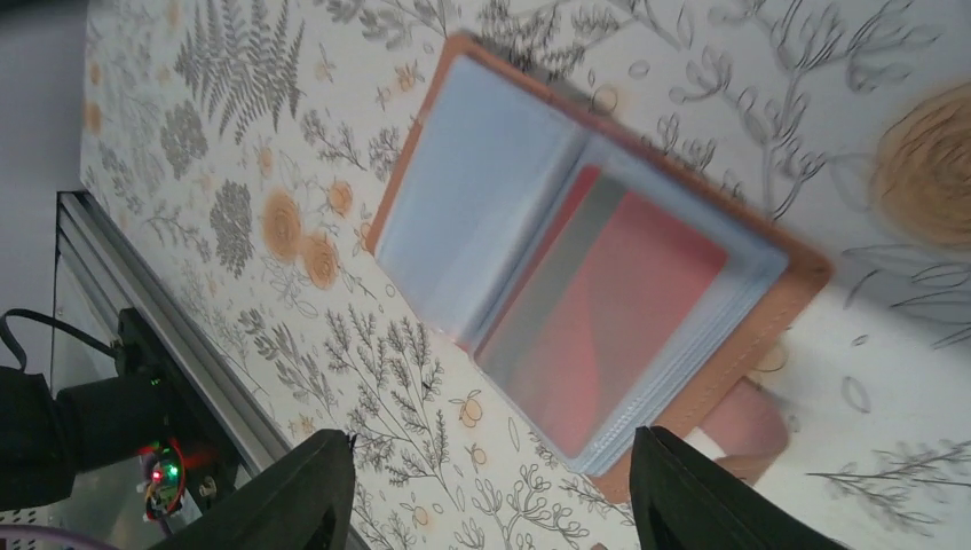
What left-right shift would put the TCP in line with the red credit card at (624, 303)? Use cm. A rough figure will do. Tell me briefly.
4 centimetres to the right or so.
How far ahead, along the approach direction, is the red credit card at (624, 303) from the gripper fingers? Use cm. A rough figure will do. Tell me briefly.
About 7 centimetres, forward only.
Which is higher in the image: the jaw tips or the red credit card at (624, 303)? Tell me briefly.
In the image, the red credit card at (624, 303) appears higher than the jaw tips.
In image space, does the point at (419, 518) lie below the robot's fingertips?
Yes.
